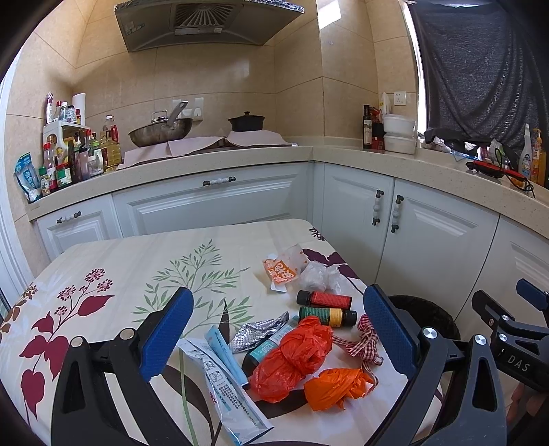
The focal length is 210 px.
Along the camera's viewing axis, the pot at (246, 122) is 92.7 centimeters out.
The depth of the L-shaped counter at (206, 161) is 66.0 centimeters.
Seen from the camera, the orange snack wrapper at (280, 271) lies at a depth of 31.8 centimeters.
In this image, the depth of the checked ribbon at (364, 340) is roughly 19.2 centimeters.
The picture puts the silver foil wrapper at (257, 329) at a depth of 22.2 centimeters.
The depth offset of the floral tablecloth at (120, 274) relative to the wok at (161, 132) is -37.7 centimeters.
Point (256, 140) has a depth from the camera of 85.5 centimeters.
